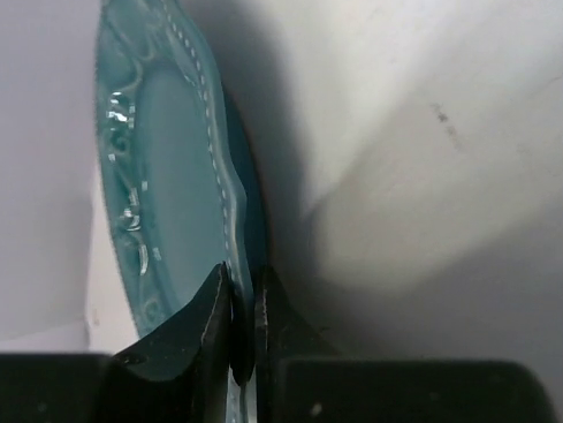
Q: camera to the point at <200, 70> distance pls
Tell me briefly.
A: Roughly 0.130 metres from the viewpoint.
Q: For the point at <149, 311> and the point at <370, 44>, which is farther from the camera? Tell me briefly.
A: Farther: the point at <149, 311>
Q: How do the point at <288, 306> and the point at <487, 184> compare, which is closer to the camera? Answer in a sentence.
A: That's the point at <487, 184>.
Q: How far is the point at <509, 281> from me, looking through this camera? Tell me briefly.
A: 0.079 metres, roughly.
